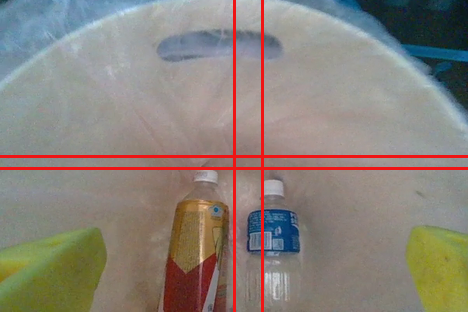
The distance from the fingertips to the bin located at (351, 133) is 15.4 centimetres.
